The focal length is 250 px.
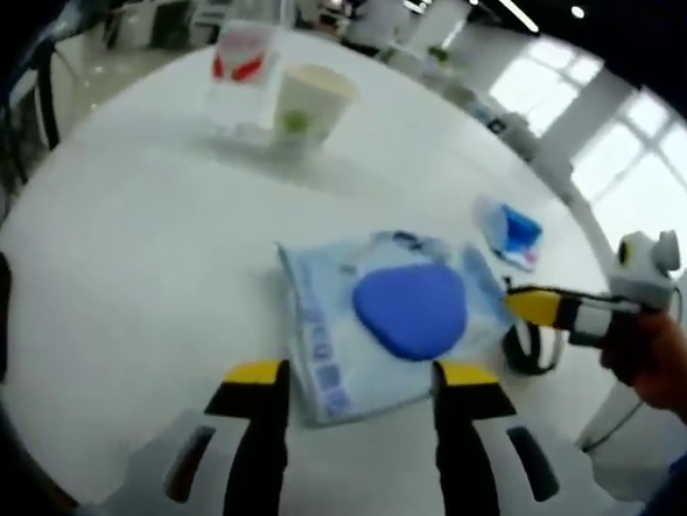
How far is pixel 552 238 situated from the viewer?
49.0 cm

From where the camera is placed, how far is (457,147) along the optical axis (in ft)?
1.476

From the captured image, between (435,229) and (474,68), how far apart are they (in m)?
4.556

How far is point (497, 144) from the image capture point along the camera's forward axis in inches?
30.96

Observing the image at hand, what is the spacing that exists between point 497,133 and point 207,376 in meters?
2.551

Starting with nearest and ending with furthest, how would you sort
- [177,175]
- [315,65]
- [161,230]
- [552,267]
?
[161,230]
[177,175]
[315,65]
[552,267]

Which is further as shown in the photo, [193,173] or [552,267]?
[552,267]

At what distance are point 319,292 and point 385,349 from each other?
5.5 cm

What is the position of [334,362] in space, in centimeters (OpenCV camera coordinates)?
(-0.5, 5.6, 12.6)

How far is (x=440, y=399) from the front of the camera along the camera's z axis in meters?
0.086

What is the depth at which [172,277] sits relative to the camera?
119 mm

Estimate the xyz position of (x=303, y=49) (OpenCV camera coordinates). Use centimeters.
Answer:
(-11.2, -53.9, 47.1)

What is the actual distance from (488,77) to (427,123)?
4.245m

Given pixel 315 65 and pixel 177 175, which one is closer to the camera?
pixel 177 175

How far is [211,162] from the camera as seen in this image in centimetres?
17.2

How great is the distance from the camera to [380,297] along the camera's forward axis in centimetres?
16.0

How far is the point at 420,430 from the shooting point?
0.127 m

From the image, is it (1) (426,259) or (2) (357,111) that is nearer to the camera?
(1) (426,259)

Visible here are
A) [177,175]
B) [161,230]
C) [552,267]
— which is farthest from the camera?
[552,267]

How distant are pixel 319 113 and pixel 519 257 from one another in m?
0.329

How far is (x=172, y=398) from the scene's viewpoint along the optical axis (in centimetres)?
8.7

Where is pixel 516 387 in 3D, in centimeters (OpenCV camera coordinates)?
(16.9, 12.8, 17.7)

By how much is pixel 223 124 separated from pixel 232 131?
1.3cm
